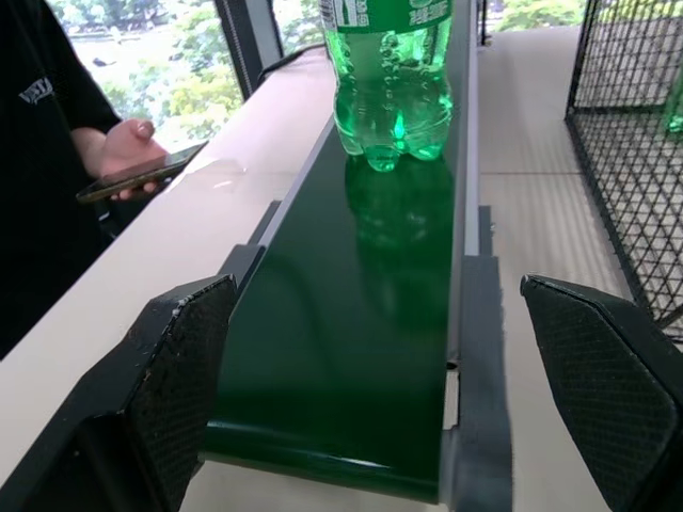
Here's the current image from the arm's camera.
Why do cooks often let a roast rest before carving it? Resting lets the juices settle back through the meat, so less runs out when it is carved.
Measured from the camera, is the point at (x=280, y=462) farther than the point at (x=208, y=347)? yes
please estimate depth for the phone near (x=134, y=181) 19.7 inches
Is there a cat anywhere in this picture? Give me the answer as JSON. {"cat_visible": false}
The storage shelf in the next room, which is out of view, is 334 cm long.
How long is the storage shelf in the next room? The storage shelf in the next room is 334 cm long.
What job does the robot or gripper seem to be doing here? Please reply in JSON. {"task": "picking up a green plastic bottle from a conveyor belt"}
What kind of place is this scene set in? It looks like an indoor space with a conveyor on a pale table beside windows that look out on trees.
Could you tell me how far apart the point at (x=280, y=462) and the point at (x=155, y=484) really are? 2.5 inches
Not the pixel distance, the real one: how far is the phone near (x=134, y=181) from the point at (x=190, y=159)? 3.1 inches
